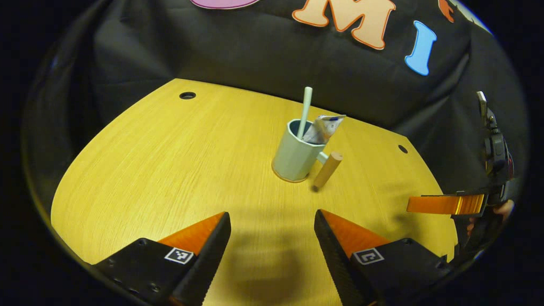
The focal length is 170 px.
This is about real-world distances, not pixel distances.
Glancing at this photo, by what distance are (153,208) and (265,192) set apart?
0.17 meters

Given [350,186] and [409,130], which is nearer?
[350,186]

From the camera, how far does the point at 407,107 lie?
47.4cm

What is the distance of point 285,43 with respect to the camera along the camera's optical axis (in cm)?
38.1

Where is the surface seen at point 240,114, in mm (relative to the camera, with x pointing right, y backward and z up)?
(-78, -405, 106)

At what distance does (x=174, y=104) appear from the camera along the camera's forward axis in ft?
1.25

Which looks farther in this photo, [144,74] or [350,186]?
[144,74]

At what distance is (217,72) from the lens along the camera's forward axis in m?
0.46

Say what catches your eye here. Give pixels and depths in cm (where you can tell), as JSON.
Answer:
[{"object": "thin brown coaster", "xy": [288, 179]}, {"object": "light green toothbrush", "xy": [306, 107]}, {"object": "wooden peg handle", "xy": [327, 170]}, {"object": "yellow wooden table", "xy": [174, 161], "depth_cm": 25.6}, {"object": "white toothpaste tube", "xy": [325, 129]}]

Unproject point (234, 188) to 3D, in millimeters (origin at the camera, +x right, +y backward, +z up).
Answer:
(-57, -253, -62)

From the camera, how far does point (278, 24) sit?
0.34 meters

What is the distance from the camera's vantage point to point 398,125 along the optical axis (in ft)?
1.75

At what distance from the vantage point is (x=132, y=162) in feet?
0.73

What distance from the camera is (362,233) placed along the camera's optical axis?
98 millimetres

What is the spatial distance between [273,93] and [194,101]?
0.793 ft

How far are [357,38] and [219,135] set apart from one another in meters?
0.47

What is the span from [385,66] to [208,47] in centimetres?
55.2

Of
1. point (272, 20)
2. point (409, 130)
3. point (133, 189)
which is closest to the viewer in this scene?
point (133, 189)
